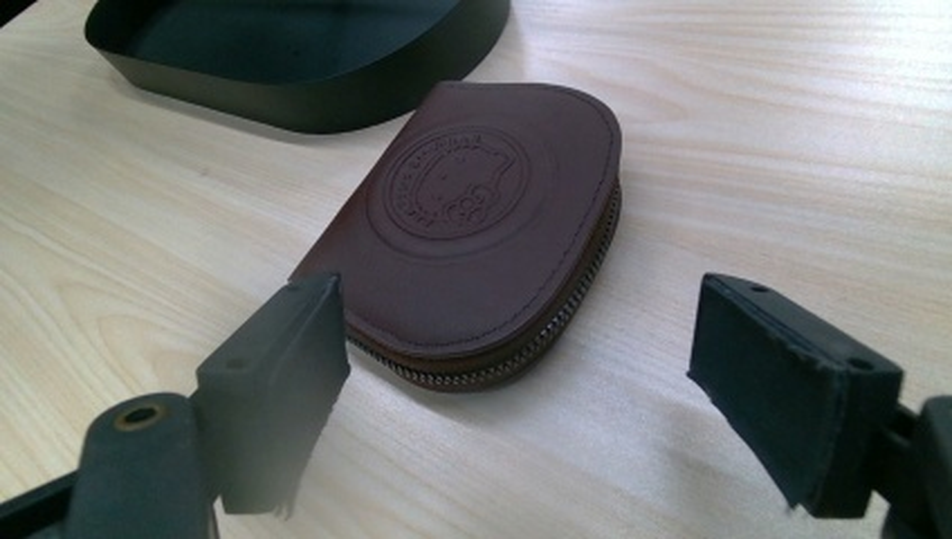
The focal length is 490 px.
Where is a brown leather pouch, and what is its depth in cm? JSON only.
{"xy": [463, 241], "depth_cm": 14.2}
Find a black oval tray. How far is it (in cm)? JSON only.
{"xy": [315, 66], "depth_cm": 26.3}
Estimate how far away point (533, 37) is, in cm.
22.9
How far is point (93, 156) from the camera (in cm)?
27.8
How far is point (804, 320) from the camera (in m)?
0.076
